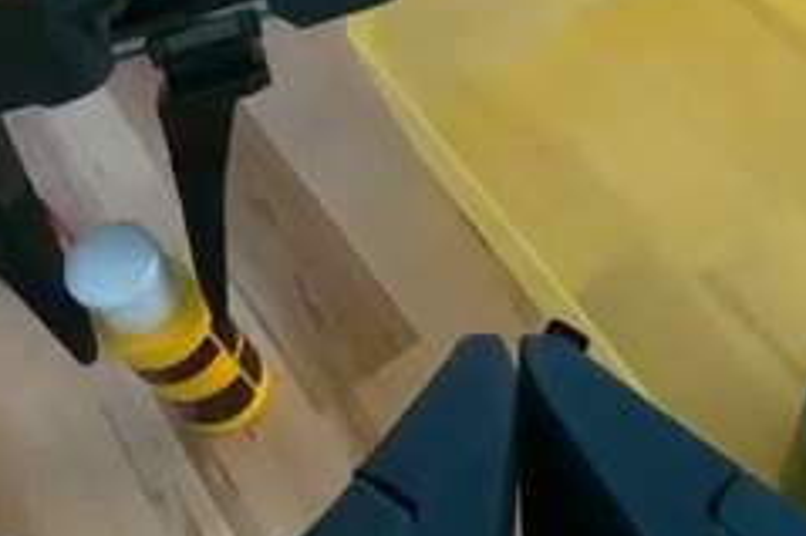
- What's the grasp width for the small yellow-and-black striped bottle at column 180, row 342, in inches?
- Roughly 1 inch.
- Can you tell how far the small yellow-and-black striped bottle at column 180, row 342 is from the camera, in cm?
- Roughly 32 centimetres.
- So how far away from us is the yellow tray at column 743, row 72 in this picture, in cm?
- Roughly 41 centimetres.
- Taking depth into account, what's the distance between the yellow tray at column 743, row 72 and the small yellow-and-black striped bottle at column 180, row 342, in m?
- Roughly 0.23 metres.
